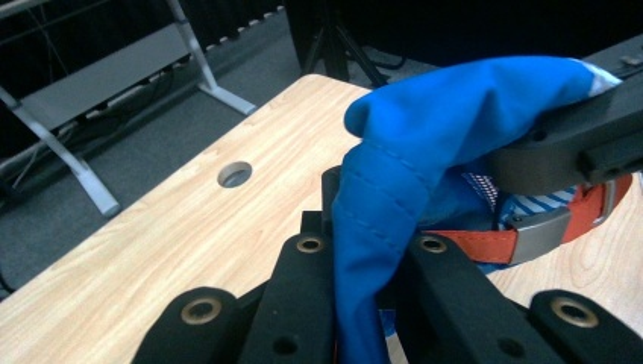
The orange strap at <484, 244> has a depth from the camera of 0.104m.
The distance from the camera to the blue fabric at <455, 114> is 0.069m.
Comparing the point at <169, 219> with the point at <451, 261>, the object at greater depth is the point at <169, 219>.
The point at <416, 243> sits 0.076m from the camera.
